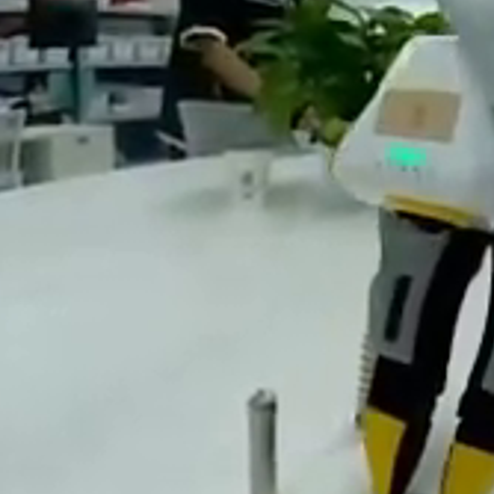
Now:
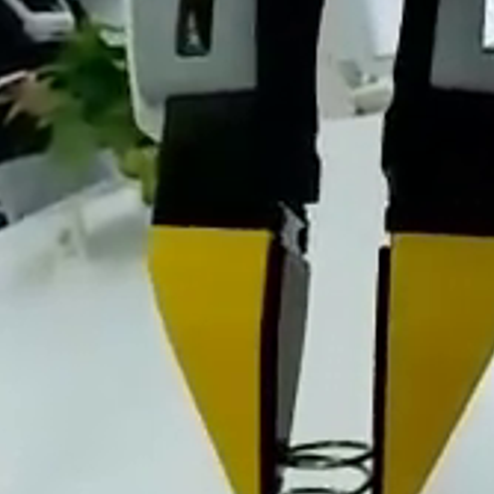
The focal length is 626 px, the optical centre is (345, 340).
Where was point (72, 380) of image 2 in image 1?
[226, 294]
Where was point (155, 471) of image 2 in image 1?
[286, 382]
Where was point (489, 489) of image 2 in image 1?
out of view
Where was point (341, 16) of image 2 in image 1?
out of view
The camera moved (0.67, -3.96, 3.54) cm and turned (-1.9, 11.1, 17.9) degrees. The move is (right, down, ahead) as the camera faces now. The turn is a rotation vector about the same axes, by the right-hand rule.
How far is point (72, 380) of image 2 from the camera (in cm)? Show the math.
Match in image 1: (226, 294)
Lens distortion: too large to triangulate
Estimated depth ~ 47.2 cm
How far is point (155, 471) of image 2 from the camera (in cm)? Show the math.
Match in image 1: (286, 382)
Lens distortion: too large to triangulate
Estimated depth ~ 34.0 cm
